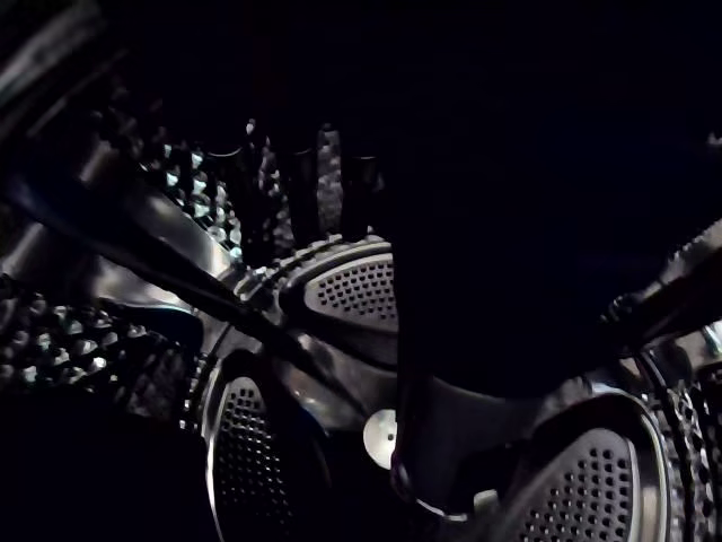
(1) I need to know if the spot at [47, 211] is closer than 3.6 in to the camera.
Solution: Yep
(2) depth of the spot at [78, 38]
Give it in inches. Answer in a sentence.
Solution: It's 3.4 in away.
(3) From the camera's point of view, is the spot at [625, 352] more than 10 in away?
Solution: Nope
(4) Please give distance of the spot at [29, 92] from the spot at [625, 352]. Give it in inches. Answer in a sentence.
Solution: The distance is about 7.9 in.
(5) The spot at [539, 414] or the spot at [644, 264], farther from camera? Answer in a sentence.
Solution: The spot at [539, 414] is deeper.
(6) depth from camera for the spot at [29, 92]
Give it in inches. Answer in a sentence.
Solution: The spot at [29, 92] sits about 3.4 in away.
